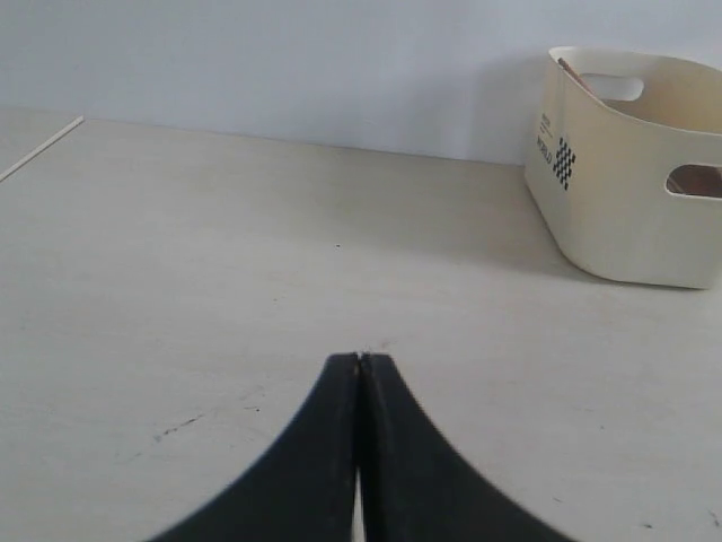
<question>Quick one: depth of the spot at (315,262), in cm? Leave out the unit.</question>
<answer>47.7</answer>
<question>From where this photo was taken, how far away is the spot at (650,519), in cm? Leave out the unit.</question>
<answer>30.1</answer>
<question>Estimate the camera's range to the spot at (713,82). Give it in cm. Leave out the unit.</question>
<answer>57.3</answer>
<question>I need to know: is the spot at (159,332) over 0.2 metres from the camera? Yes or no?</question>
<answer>Yes</answer>
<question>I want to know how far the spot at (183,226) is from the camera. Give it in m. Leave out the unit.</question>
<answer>0.509</answer>
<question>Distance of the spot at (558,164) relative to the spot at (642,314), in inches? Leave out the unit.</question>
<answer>6.1</answer>
